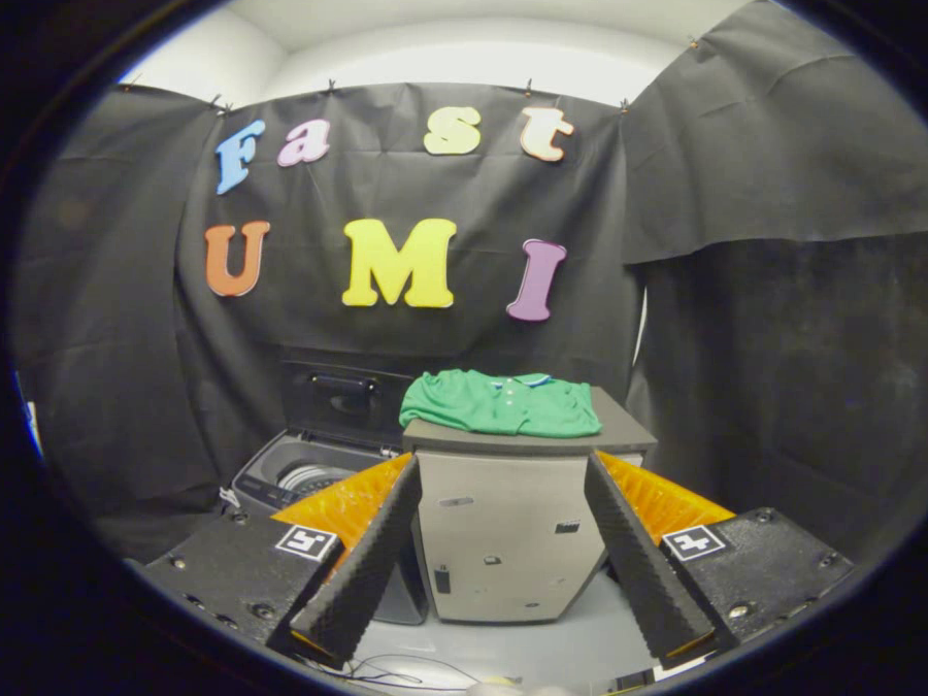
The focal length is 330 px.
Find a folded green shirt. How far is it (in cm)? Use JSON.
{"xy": [502, 405], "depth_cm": 53.8}
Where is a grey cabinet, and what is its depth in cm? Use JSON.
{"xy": [499, 541], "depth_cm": 49.9}
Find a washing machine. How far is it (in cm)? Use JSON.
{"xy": [294, 470], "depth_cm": 62.7}
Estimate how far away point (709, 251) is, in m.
0.686
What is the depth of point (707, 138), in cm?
52.8
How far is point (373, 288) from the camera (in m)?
0.981
